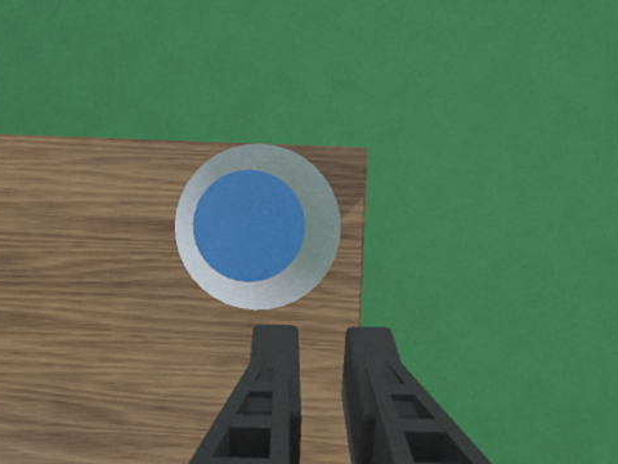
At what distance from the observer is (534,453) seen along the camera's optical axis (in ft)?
3.629

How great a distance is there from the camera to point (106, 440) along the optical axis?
335 millimetres

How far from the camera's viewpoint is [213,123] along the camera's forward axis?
3.489 feet

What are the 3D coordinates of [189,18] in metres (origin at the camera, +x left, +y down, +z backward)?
(0.243, -0.433, -1.059)

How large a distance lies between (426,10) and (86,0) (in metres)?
0.691

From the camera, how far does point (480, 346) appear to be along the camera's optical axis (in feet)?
3.604

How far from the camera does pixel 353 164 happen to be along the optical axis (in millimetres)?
344

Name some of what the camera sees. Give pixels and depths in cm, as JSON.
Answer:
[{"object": "bottle", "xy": [258, 226], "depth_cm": 14.0}]

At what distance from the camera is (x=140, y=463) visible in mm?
337

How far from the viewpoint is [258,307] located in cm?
19.8

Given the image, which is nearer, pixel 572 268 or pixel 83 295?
pixel 83 295

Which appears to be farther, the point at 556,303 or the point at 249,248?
the point at 556,303

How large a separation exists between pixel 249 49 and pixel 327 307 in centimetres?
84.7

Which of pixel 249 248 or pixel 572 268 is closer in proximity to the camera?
pixel 249 248

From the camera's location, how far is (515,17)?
109.9 centimetres

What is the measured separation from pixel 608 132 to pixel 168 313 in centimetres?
106.9

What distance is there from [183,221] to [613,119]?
1155mm

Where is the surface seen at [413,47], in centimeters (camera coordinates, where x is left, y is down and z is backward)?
(-21.1, -37.4, -108.7)
